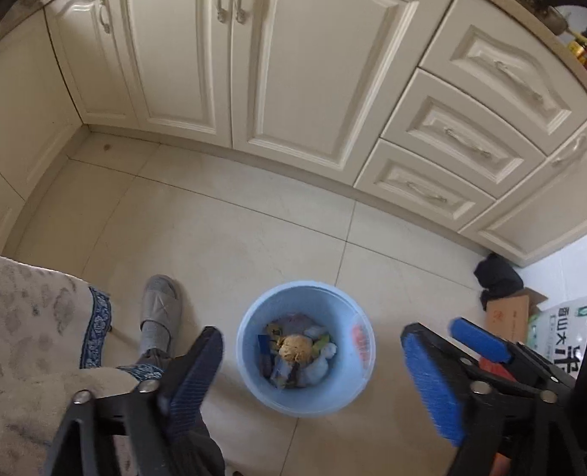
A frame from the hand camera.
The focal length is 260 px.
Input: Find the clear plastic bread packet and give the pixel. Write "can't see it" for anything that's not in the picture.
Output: can't see it
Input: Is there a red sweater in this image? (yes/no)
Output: No.
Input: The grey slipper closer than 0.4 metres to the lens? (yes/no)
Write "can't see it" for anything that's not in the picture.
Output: No.
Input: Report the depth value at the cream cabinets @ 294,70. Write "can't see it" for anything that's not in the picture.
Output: About 0.463 metres.
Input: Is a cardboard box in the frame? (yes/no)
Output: Yes.
